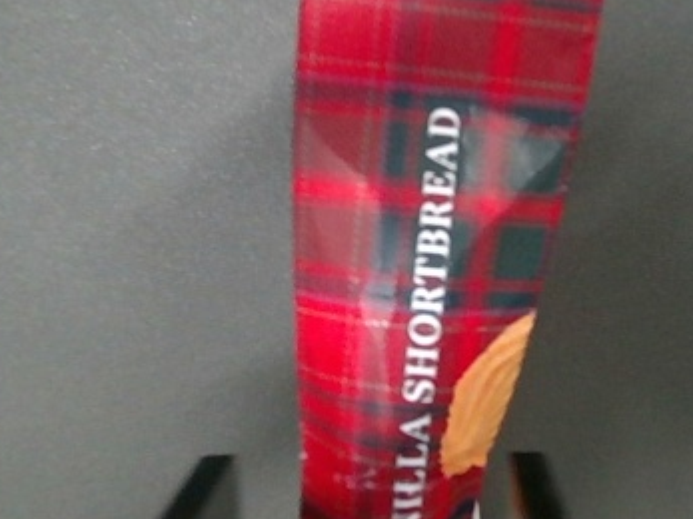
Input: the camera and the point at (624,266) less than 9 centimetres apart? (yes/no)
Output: no
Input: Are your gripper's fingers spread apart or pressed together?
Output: My gripper's fingers are spread apart.
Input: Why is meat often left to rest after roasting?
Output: Resting lets the juices settle back into the meat so that fewer run out when it is carved.
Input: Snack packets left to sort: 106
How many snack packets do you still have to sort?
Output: 106 packets
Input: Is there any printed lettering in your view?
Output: Yes, there is white lettering printed on the package.
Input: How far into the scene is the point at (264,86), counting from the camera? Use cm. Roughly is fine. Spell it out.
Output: twenty centimetres
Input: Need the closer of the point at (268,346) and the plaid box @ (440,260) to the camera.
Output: the plaid box @ (440,260)
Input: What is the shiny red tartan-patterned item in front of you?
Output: A packet of shortbread
